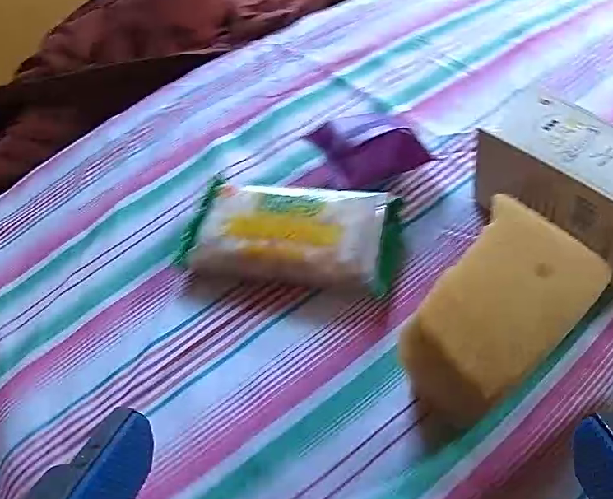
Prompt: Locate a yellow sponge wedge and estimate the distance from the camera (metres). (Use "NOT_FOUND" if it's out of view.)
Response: <501, 317>, 0.16 m

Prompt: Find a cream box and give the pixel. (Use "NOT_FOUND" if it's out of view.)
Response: <587, 177>

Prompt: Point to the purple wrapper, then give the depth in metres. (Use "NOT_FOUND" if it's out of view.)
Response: <369, 148>, 0.26 m

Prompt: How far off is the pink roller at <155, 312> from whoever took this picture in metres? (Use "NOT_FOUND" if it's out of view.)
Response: NOT_FOUND

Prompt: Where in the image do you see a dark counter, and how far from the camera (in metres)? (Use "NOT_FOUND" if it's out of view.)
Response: NOT_FOUND

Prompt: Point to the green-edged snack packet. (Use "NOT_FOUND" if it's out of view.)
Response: <295, 239>

